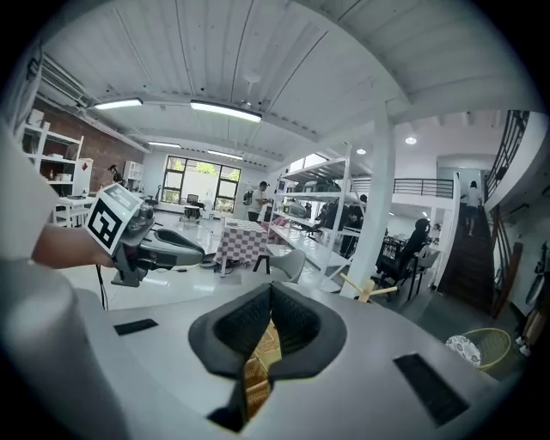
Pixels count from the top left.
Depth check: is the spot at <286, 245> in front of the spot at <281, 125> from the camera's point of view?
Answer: no
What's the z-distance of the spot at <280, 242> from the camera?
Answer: 3.71 meters
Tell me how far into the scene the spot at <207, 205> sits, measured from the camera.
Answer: 4.96 meters
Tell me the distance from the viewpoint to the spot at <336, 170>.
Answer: 1.72 meters
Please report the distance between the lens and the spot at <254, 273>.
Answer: 1.29 meters
